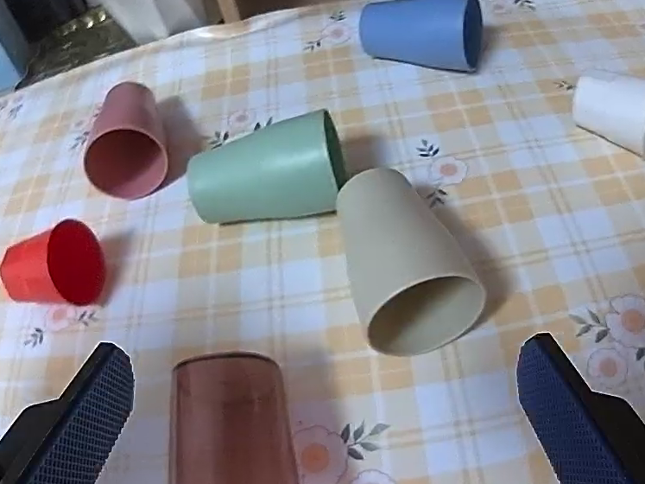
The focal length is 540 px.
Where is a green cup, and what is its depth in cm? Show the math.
Pixel: (283, 171)
Opposite edges: (255, 132), (277, 219)
Span in pixels = √((277 − 255)² + (219 − 132)²) = 90 px
Real span ≈ 6.3 cm
Depth = focal length × real span ÷ span in pixels = 540 × 6.3 ÷ 90 = 37.8 cm
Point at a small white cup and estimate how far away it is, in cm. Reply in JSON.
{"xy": [623, 109], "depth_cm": 35.0}
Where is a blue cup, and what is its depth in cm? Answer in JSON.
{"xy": [437, 31], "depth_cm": 43.9}
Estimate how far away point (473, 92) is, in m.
0.46
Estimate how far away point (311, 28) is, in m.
0.56
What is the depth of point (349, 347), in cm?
32.5
